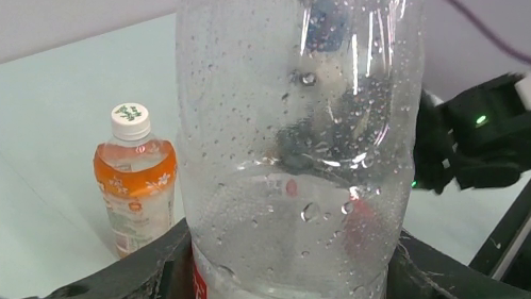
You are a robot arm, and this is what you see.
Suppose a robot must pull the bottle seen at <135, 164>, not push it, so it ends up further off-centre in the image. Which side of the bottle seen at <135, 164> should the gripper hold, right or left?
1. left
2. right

1

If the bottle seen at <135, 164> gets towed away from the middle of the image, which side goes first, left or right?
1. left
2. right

1

